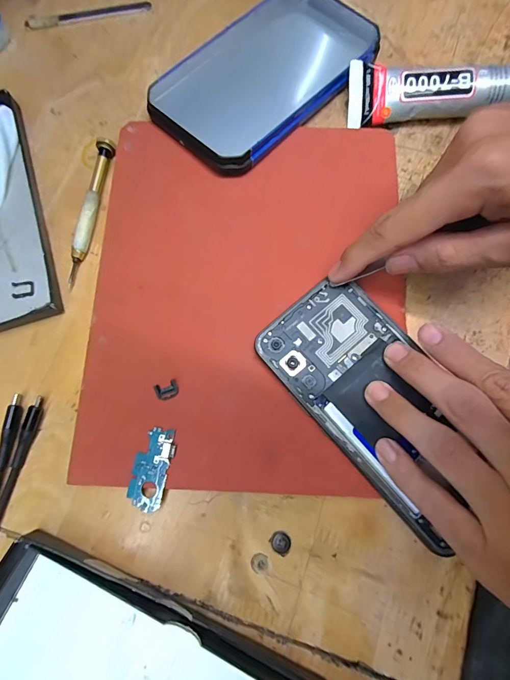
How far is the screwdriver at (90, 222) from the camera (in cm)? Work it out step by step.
Edges: (107, 140), (70, 290)
True span across the line of sight ≈ 10.6 cm
Apparent span = √((107 − 70)² + (290 − 140)²) = 154 px
Focal length ≈ 360 px
Depth = focal length × true span ÷ apparent span = 360 × 10.6 ÷ 154 = 24.8 cm
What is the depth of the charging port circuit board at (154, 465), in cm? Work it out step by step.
Edges: (161, 429), (140, 510)
True span across the line of sight ≈ 4.8 cm
Apparent span = √((161 − 140)² + (510 − 429)²) = 84 px
Depth = focal length × true span ÷ apparent span = 360 × 4.8 ÷ 84 = 20.6 cm
